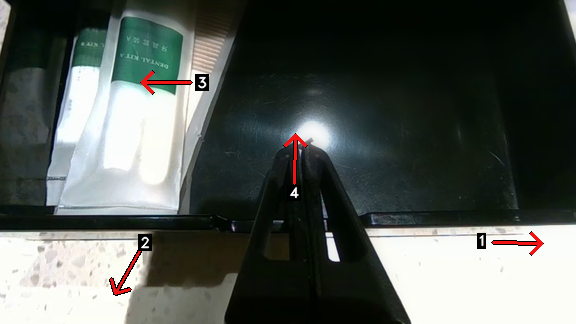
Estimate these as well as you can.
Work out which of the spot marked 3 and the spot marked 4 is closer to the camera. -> The spot marked 3
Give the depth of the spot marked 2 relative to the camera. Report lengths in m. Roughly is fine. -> 0.14 meters
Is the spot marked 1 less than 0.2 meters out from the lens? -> Yes
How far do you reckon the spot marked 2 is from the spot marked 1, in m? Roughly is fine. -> 0.19 meters
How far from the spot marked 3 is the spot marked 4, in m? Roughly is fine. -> 0.07 meters
